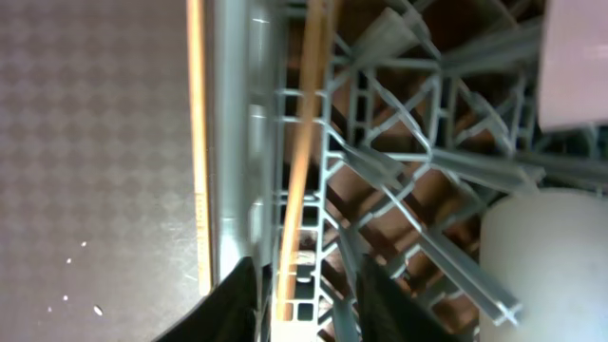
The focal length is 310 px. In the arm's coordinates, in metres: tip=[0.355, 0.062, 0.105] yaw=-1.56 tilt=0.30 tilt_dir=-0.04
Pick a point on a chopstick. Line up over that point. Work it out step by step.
Chopstick: pixel (299, 171)
Spot straight below the gripper: (299, 206)
Gap right in the picture: about -0.001 m
Gap up in the picture: about 0.022 m
Picture right, in the arm's axes = (cos(yaw), sin(yaw)) = (cos(-1.56), sin(-1.56)) = (0.011, -1.000)
Picture up, in the arm's axes = (-sin(yaw), cos(yaw)) = (1.000, 0.011)
Move = gap right * picture right + gap up * picture up = -0.001 * (0.011, -1.000) + 0.022 * (1.000, 0.011) = (0.022, 0.001) m
Target = tip + move = (0.355, 0.062) + (0.022, 0.001) = (0.377, 0.063) m
Distance to move = sqrt(0.022^2 + 0.001^2) = 0.022 m
Already lined up (within 0.02 m)? 0.022 >= 0.02, so no
